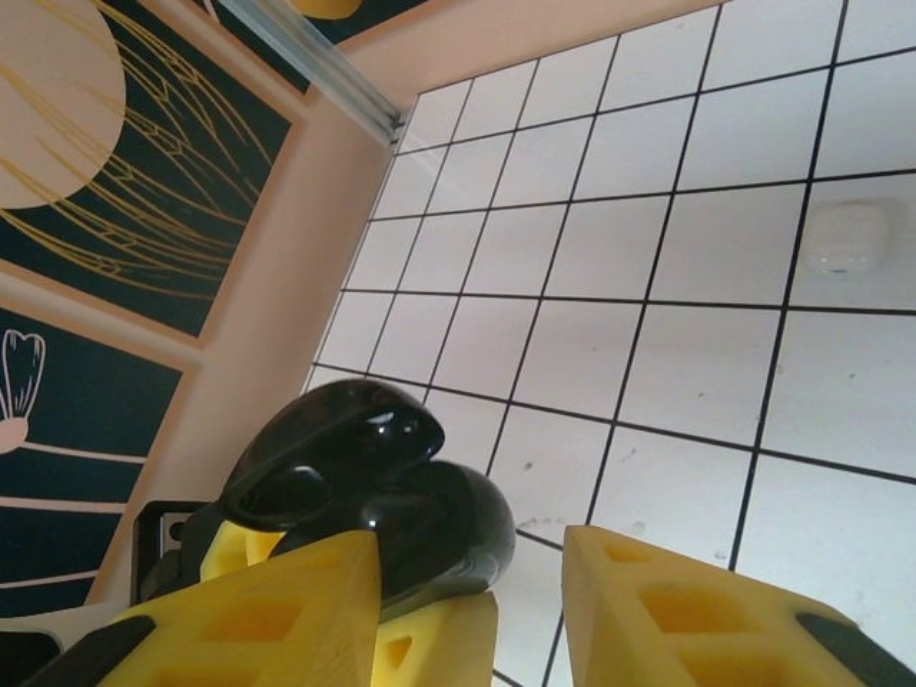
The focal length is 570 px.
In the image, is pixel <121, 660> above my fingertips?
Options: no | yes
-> no
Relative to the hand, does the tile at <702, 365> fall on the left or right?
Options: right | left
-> right
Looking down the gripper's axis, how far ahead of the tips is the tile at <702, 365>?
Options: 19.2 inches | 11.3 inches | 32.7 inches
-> 11.3 inches
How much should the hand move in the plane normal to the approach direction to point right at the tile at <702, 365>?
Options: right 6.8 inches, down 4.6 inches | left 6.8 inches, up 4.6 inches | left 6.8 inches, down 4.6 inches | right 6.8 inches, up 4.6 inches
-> right 6.8 inches, down 4.6 inches
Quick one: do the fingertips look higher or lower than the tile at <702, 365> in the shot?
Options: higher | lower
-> lower
